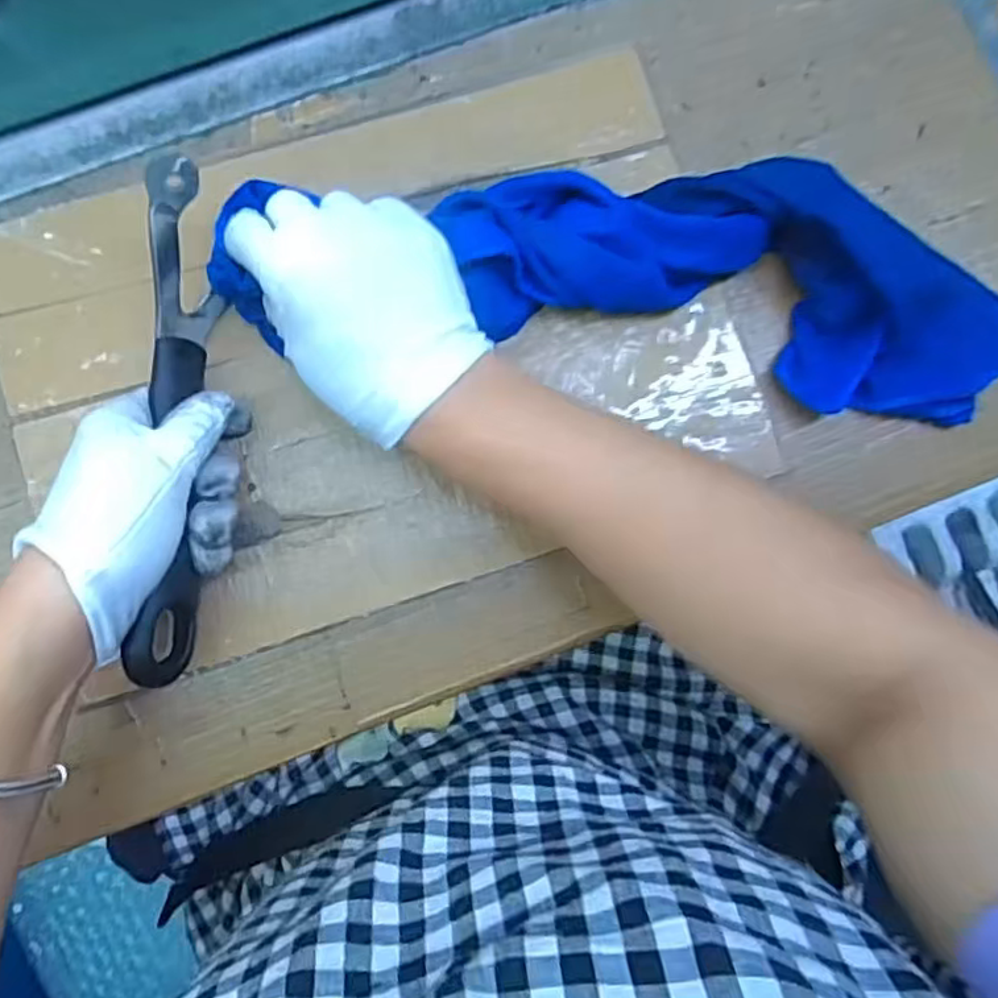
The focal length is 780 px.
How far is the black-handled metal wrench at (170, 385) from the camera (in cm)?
35.1
